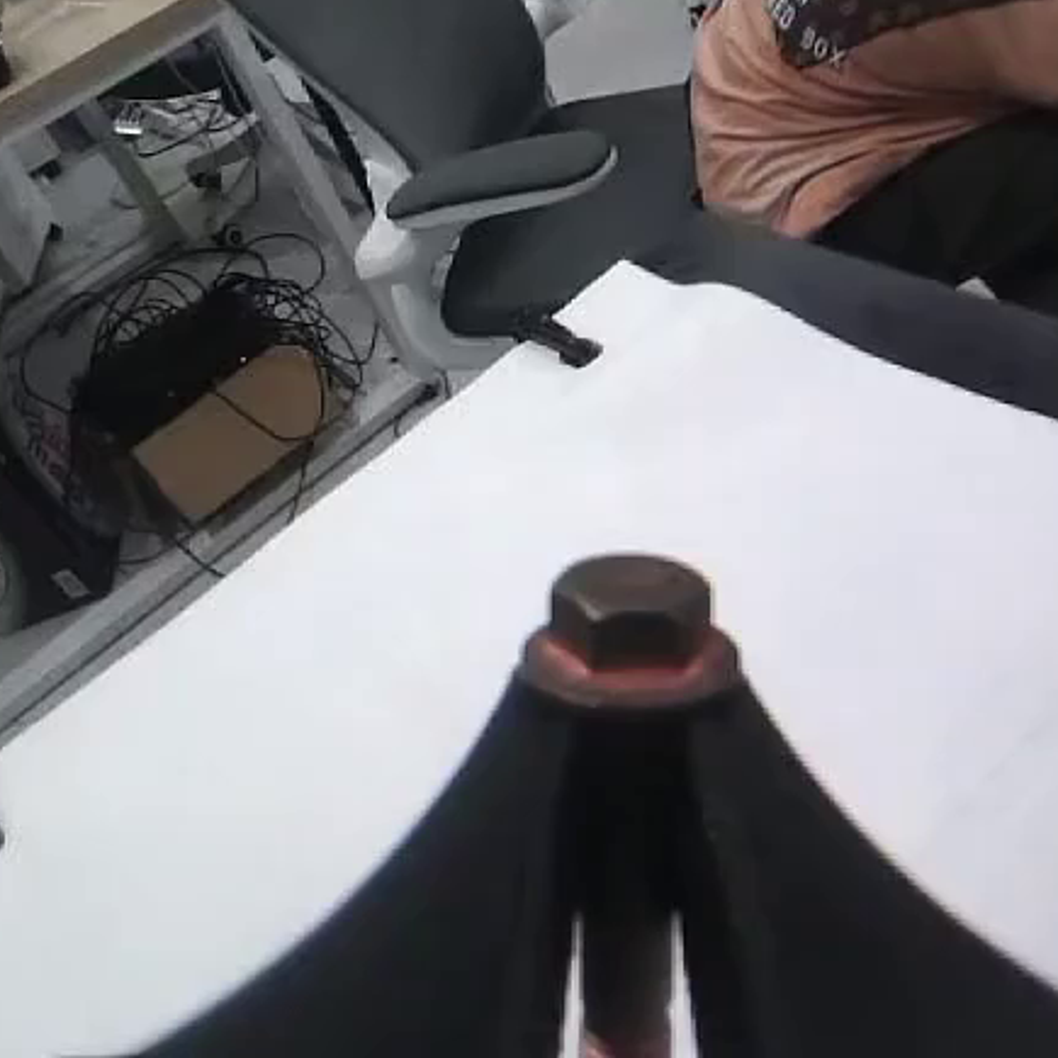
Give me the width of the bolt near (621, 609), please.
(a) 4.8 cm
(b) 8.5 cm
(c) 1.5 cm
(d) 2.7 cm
c
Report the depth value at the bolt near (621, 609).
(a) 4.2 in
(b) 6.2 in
a
